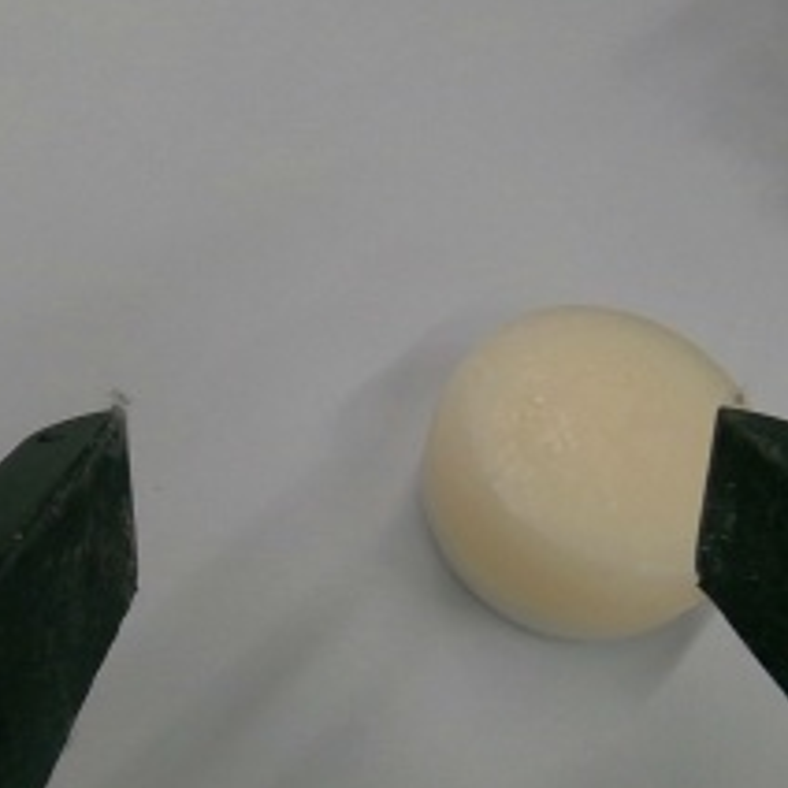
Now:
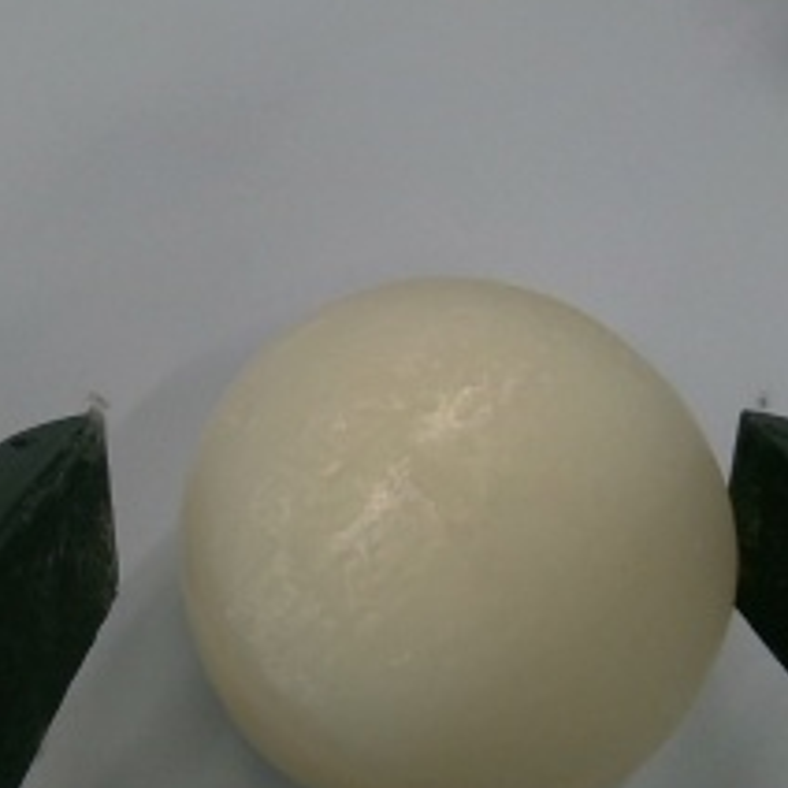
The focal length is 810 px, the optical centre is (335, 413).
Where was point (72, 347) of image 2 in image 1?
[316, 344]
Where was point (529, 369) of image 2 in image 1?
[649, 359]
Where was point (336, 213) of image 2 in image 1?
[490, 277]
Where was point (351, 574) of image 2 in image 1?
[550, 456]
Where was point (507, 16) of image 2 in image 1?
[603, 162]
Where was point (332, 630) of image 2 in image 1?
[541, 485]
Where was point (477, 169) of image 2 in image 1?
[585, 258]
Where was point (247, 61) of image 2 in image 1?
[425, 174]
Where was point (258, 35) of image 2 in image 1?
[432, 158]
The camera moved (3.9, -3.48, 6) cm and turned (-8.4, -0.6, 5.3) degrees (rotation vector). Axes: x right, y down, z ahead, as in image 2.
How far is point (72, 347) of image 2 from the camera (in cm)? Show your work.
Match in image 1: (316, 344)
Lens distortion: small
With the camera's turn undone = (316, 344) rotated by (8.4, 0.6, -5.3) degrees = (312, 224)
Parallax in x = 312 - 72 = 240 px
Pixels from centre = 312 - 335 = -23 px
Depth = (focal length · move right - pixels from centre · move ahead) / parallax = (810 · 3.9 - (-23) · 6) / 240 = (3159 - (-138)) / 240 = 3297 / 240 = 13.7 cm
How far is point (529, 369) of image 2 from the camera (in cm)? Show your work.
Match in image 1: (649, 359)
Lens distortion: small
With the camera's turn undone = (649, 359) rotated by (8.4, 0.6, -5.3) degrees = (654, 207)
Parallax in y = 207 - 369 = -162 px
Pixels from centre = 207 - 413 = -206 px
Depth = (focal length · move down - pixels from centre · move ahead) / parallax = (810 · (-3.48) - (-206) · 6) / (-162) = (-2818.8 - (-1236)) / (-162) = -1582.8 / (-162) = 9.8 cm
